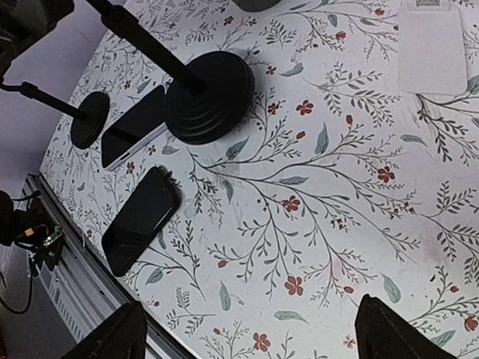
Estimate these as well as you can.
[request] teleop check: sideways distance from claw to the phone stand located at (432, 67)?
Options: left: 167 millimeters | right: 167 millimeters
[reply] right: 167 millimeters
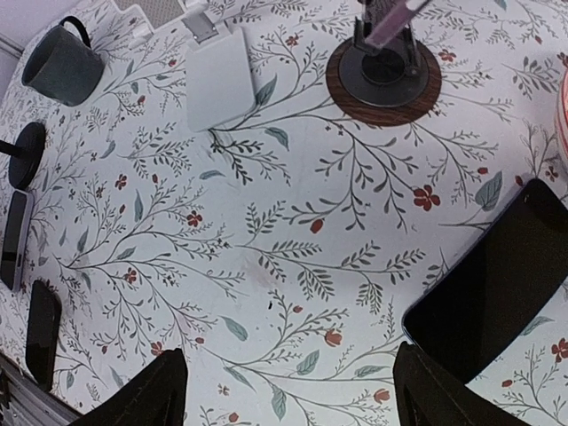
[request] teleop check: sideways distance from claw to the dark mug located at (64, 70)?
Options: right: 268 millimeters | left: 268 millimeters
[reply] left: 268 millimeters
